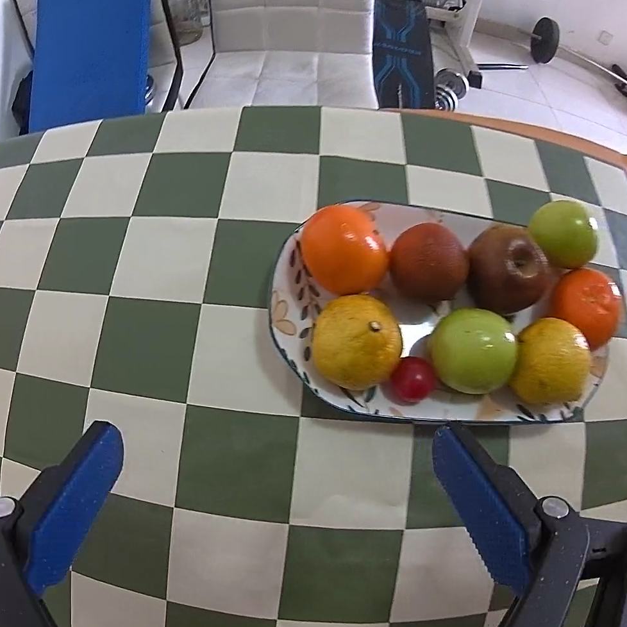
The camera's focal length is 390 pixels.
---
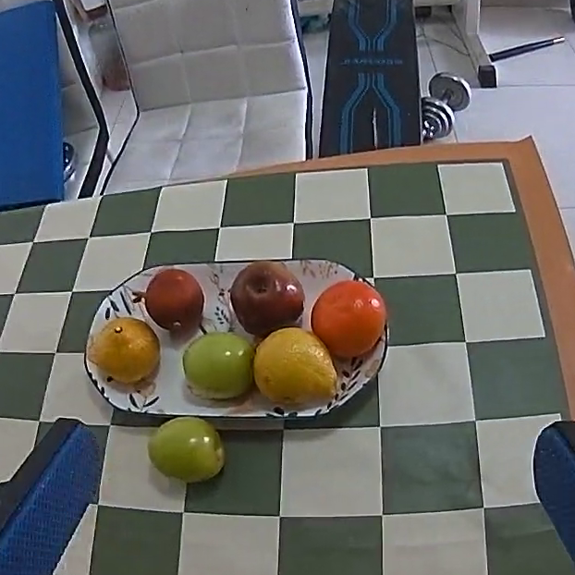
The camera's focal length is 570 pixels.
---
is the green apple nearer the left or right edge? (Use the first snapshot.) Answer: right
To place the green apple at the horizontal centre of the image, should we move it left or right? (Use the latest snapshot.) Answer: right
